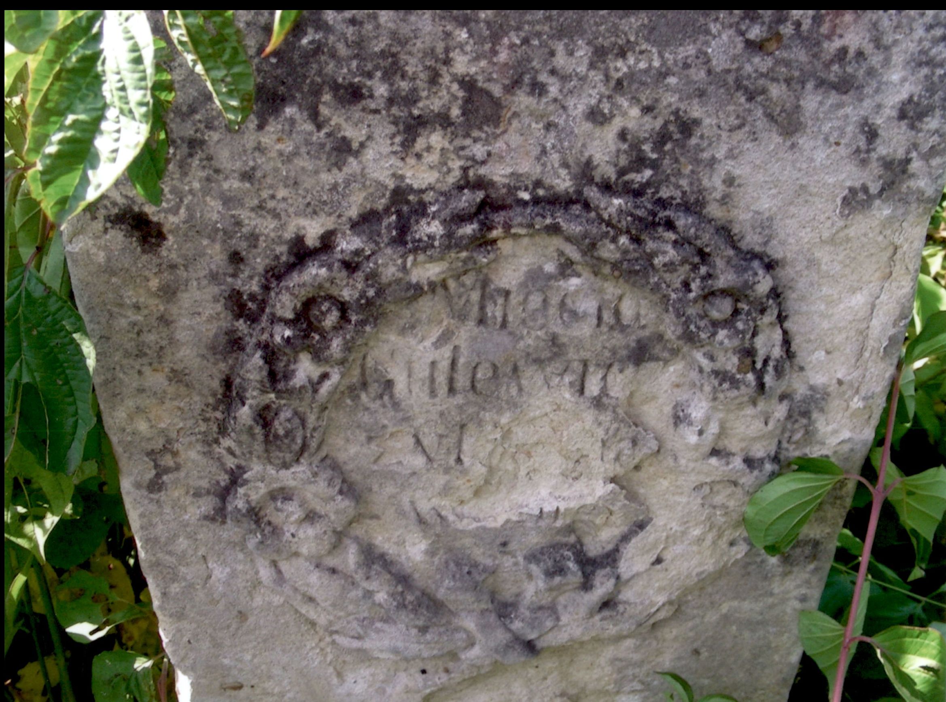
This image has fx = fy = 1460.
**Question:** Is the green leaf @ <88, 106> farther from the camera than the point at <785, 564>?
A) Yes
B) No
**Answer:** B)

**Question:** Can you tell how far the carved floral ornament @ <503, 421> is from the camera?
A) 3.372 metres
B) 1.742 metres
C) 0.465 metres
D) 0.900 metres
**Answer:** D)

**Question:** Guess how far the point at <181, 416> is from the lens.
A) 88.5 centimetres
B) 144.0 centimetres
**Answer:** A)

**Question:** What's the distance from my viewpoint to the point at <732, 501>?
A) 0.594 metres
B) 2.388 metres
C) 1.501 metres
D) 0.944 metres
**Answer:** D)

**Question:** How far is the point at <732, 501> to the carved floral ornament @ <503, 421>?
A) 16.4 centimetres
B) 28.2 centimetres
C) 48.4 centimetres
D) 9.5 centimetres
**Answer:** A)

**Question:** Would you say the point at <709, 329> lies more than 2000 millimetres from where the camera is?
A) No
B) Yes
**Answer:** A)

